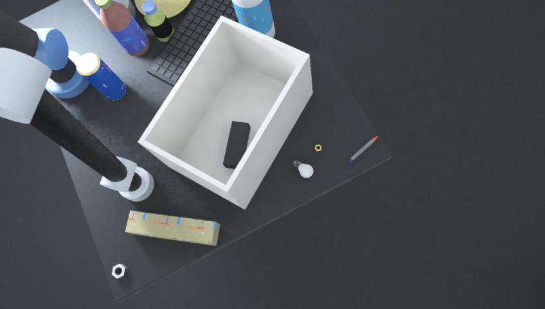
Tell me the distance from the viewpoint to the box at (173,228).
Answer:
907 millimetres
What's the depth of the spot at (375,295) in this frame?
Answer:
1711 millimetres
Guess how far the block at (236,144) is from the lens.
Answer:
953 millimetres
